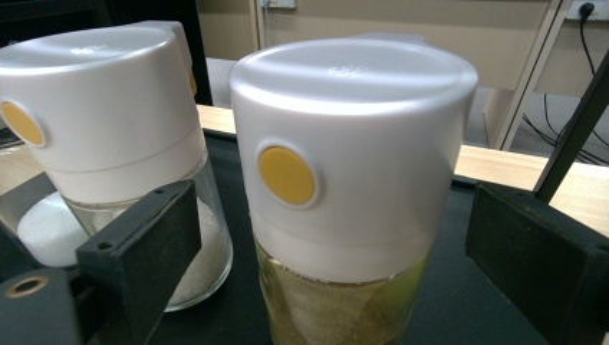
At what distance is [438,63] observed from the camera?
75 mm

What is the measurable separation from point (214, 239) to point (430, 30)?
1406 millimetres

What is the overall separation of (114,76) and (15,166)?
100 millimetres

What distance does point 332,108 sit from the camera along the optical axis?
58 mm

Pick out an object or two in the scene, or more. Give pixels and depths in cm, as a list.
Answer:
- brown-powder jar (352, 144): 5.9 cm

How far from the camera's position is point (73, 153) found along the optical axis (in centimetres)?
9.8

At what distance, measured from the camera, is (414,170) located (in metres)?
0.065

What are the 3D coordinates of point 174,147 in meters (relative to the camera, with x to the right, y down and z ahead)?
(-0.048, -0.009, 0.115)

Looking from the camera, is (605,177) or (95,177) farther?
(605,177)

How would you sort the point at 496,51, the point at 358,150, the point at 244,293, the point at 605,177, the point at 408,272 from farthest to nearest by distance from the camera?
1. the point at 496,51
2. the point at 605,177
3. the point at 244,293
4. the point at 408,272
5. the point at 358,150

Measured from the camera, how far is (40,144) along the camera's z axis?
9.7 centimetres

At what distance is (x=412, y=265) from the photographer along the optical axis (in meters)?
0.086

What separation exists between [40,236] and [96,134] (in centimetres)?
11.8

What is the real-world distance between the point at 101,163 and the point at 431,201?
0.331ft

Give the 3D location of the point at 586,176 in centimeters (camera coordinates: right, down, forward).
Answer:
(25.3, 0.3, 27.7)

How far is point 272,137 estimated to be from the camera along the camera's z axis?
6.4cm

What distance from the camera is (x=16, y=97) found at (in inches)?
3.50

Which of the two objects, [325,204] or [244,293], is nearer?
[325,204]
